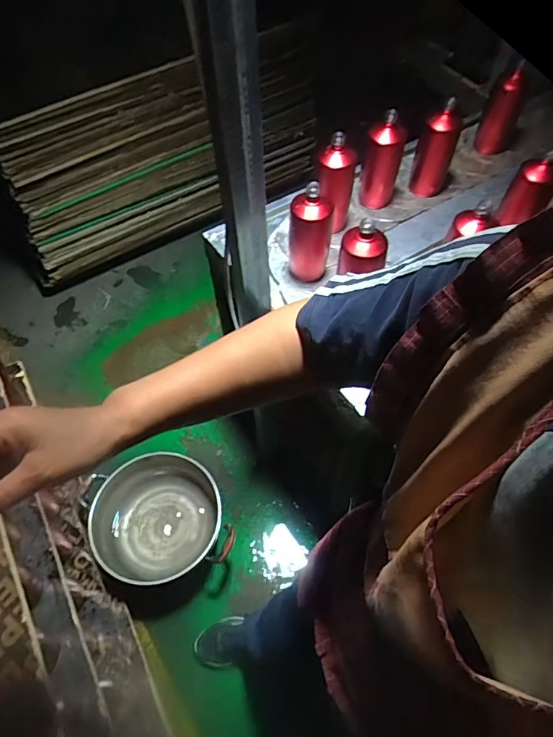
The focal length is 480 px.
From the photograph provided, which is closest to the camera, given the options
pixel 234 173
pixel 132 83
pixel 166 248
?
pixel 234 173

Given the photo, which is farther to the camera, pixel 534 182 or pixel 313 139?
pixel 313 139

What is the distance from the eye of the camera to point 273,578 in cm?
132.0

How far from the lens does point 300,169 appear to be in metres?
2.124

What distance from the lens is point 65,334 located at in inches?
68.79

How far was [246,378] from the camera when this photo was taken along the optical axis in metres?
0.413

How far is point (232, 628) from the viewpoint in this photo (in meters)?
1.154

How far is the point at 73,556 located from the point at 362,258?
0.869 metres

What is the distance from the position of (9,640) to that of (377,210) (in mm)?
1018

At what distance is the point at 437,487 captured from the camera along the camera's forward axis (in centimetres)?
27.3

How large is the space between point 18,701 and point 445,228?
3.554 ft

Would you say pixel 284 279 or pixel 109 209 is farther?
pixel 109 209

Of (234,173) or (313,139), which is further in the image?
(313,139)

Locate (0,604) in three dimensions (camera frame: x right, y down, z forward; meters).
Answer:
(-0.341, 0.292, 0.589)

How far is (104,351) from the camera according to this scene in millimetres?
1739

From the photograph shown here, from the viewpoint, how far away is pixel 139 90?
4.877 ft

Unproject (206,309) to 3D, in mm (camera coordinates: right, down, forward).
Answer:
(-268, -226, 1823)

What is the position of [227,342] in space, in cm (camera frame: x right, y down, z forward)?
(-4.4, -2.3, 42.8)

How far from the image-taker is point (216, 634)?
114.2 cm

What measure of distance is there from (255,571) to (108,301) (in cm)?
111.1

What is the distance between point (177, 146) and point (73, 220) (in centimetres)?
46.2

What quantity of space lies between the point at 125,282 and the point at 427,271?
5.750 feet

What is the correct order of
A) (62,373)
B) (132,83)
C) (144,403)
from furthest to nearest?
1. (62,373)
2. (132,83)
3. (144,403)
